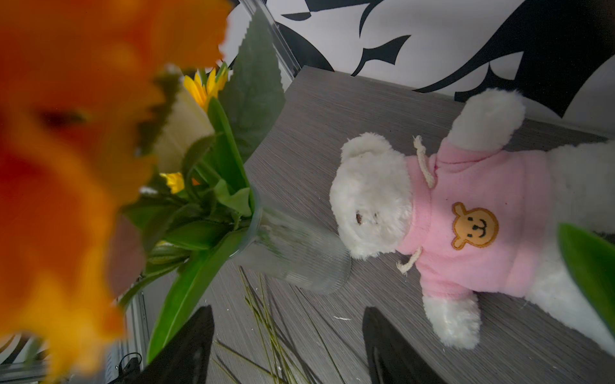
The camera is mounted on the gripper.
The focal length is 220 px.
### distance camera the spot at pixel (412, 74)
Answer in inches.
14.4 in

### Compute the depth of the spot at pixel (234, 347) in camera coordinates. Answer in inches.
13.9 in

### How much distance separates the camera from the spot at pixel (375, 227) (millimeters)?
218 mm

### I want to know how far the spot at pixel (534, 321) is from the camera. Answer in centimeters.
21.2 cm

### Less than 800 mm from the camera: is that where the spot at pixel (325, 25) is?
yes

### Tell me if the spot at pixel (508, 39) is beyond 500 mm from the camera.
no

